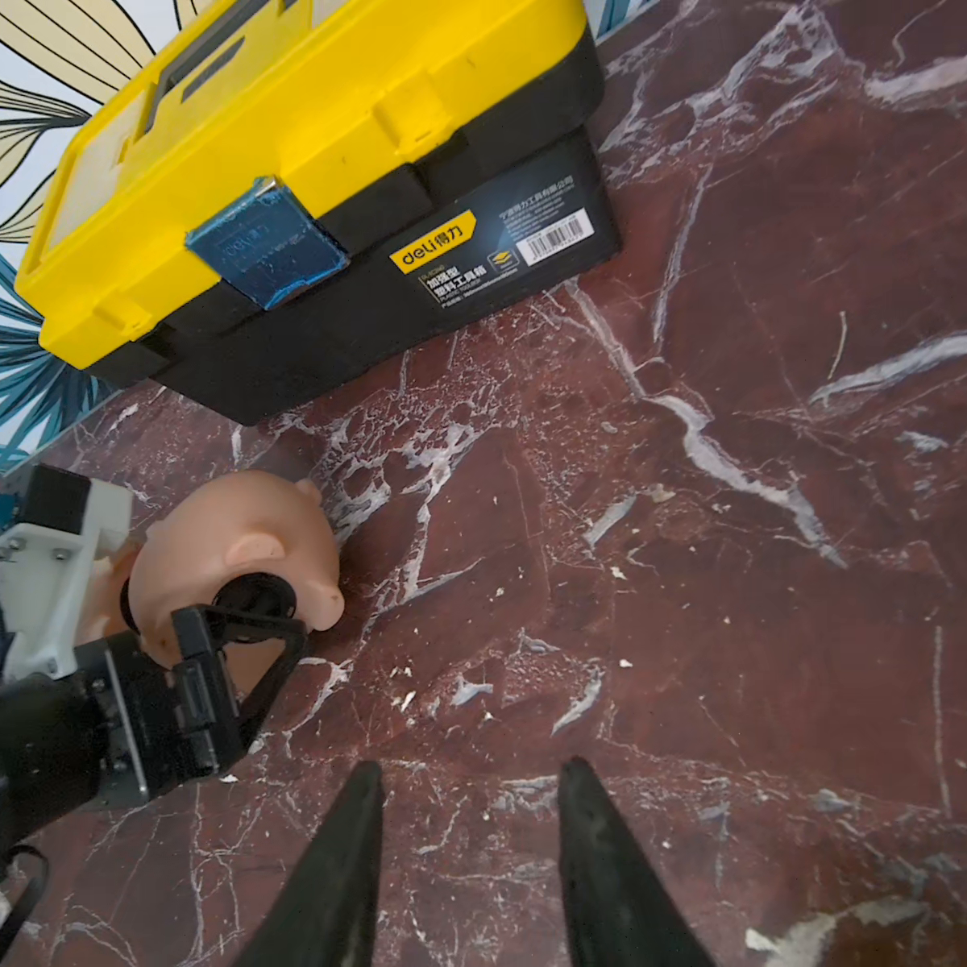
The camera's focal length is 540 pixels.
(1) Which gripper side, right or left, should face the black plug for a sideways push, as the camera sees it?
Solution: left
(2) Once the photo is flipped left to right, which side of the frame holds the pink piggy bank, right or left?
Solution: right
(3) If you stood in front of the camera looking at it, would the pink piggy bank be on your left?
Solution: no
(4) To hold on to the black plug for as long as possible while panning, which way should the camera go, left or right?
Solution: left
